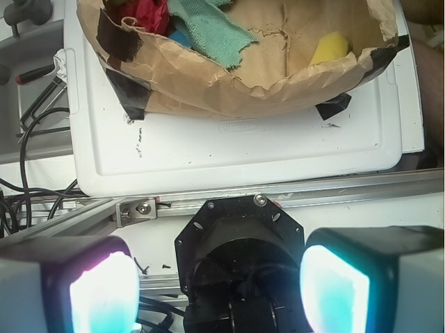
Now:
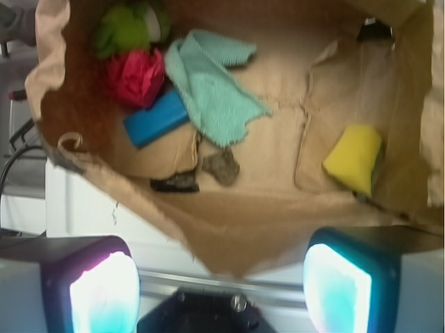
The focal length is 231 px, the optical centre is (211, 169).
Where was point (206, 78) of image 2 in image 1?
[201, 19]
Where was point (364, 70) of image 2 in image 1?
out of view
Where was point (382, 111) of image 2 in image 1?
[344, 24]
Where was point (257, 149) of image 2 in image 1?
[251, 71]
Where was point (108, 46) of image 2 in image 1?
out of view
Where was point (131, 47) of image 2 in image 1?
out of view
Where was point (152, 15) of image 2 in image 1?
out of view
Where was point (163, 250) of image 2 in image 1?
[184, 171]
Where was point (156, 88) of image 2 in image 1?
[164, 26]
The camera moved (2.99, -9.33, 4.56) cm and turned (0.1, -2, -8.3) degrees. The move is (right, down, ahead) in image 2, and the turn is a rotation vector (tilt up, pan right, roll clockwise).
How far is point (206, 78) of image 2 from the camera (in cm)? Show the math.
Same point in image 1: (201, 19)
Lens distortion: too large to triangulate
Depth by eye ≈ 22.9 cm
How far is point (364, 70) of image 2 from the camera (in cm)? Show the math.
Same point in image 1: out of view, so can't triangulate
Depth by eye ≈ 21.5 cm
